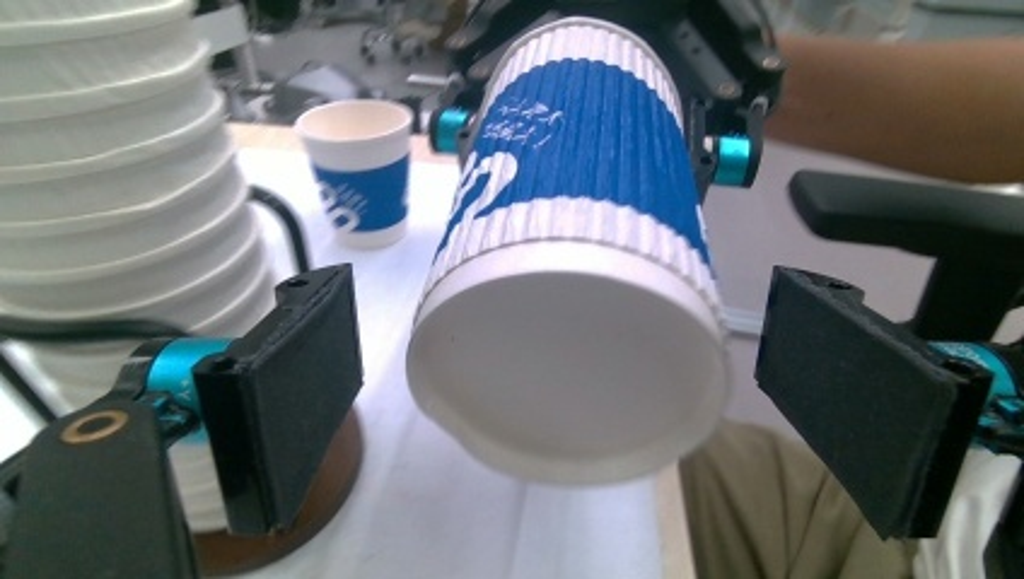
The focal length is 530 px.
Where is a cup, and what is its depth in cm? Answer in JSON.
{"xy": [346, 119], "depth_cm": 39.6}
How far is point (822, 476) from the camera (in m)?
0.359
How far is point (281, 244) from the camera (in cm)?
40.1
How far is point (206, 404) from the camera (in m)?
0.068
